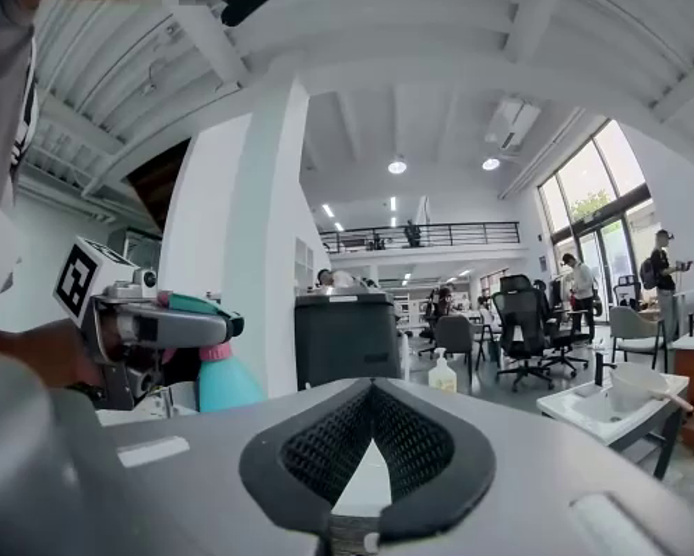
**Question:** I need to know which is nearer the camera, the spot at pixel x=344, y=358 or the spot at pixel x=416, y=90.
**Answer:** the spot at pixel x=344, y=358

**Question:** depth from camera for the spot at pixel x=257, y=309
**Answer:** 0.77 m

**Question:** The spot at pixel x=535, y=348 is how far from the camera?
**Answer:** 1.56 m

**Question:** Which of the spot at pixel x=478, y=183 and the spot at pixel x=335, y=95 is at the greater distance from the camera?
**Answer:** the spot at pixel x=478, y=183

